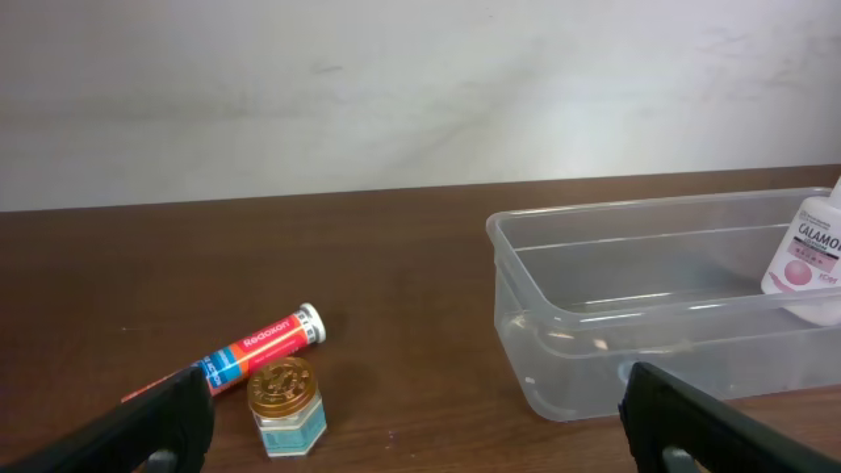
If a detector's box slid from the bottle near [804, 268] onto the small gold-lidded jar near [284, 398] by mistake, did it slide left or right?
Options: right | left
left
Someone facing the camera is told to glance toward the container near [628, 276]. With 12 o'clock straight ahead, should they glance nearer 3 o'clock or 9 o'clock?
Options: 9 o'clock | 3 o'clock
9 o'clock
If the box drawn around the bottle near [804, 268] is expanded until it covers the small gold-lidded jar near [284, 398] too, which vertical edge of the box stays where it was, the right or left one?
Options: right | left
right
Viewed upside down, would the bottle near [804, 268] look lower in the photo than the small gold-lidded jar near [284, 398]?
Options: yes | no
yes
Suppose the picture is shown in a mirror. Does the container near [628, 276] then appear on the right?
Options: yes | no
no
